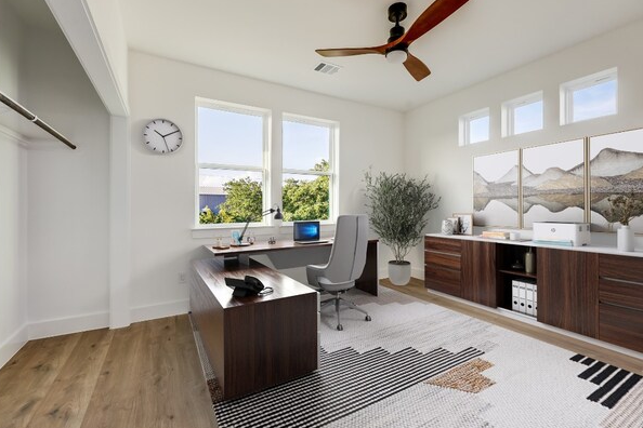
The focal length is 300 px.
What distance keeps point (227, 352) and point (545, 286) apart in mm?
2988

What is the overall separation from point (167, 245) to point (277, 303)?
209cm

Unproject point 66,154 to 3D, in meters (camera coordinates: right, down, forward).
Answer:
(-2.47, -0.59, 3.01)

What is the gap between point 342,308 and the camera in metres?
3.59

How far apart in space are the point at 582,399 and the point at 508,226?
7.36 feet

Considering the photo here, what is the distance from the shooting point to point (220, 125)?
3917 millimetres

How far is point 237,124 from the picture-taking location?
4015 mm

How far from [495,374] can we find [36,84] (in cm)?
462

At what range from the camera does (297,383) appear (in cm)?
212

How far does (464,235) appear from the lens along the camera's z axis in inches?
161

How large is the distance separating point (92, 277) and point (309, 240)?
2.32m

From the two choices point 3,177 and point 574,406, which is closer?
point 574,406

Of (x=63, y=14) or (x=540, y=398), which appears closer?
(x=63, y=14)

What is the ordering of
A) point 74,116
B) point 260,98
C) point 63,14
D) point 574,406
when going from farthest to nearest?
point 260,98 → point 74,116 → point 574,406 → point 63,14

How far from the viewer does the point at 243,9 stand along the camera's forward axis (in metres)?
2.61

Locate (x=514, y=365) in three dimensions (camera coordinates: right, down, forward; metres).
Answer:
(1.48, 1.16, 2.29)

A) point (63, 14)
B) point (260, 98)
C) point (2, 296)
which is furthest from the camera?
point (260, 98)

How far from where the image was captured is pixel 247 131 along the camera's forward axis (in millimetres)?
4064

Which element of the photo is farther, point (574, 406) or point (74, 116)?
point (74, 116)

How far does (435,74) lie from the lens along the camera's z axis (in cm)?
381

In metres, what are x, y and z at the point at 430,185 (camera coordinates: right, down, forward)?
(1.76, -0.47, 4.81)

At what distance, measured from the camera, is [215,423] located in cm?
177

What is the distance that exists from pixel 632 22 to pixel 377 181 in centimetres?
329
